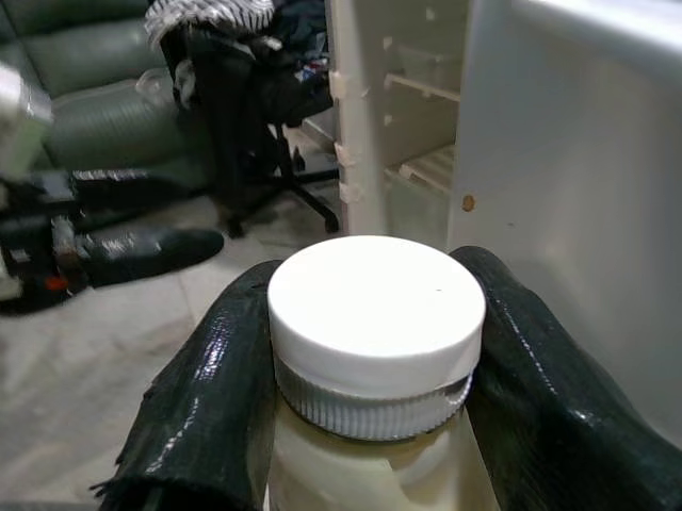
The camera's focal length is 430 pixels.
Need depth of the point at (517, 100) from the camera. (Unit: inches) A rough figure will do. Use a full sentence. From the viewpoint of this photo, the point at (517, 100) is 10 inches away.
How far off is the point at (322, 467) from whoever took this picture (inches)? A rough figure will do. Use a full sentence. The distance from the camera to the point at (322, 467) comes out to 3 inches.
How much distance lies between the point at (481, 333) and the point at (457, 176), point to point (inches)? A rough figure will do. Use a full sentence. As the crow flies, the point at (481, 333) to the point at (457, 176) is 9 inches.
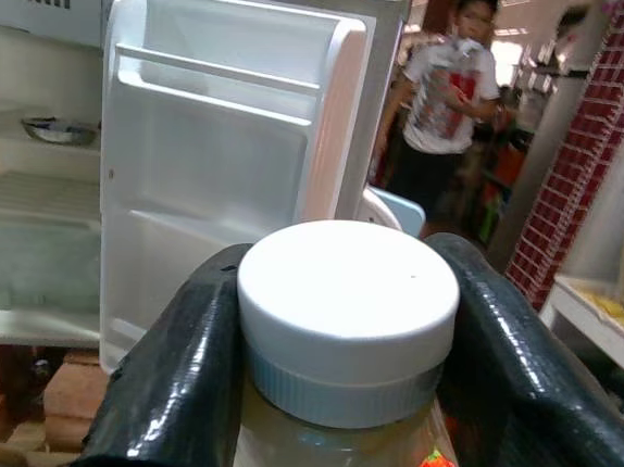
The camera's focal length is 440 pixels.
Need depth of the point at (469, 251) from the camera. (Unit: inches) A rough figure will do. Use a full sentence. From the viewpoint of this photo, the point at (469, 251) is 3 inches away.
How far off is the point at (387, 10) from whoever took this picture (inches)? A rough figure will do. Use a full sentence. The distance from the camera to the point at (387, 10) comes out to 22 inches.
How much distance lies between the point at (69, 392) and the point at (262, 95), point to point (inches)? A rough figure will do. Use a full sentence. As the crow flies, the point at (69, 392) to the point at (262, 95) is 29 inches.
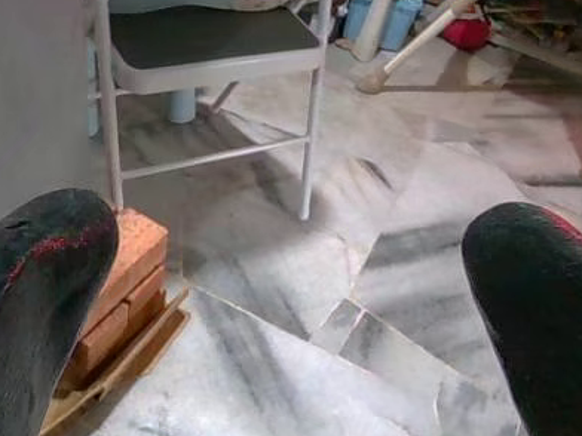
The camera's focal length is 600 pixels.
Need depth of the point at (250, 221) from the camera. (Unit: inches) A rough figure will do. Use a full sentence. From the viewpoint of this photo, the point at (250, 221) is 49 inches away.
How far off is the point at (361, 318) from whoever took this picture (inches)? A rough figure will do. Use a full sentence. The distance from the camera to the point at (361, 318) comes out to 44 inches.
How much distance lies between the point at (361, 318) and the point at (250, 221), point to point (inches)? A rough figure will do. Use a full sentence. As the crow flies, the point at (361, 318) to the point at (250, 221) is 12 inches.
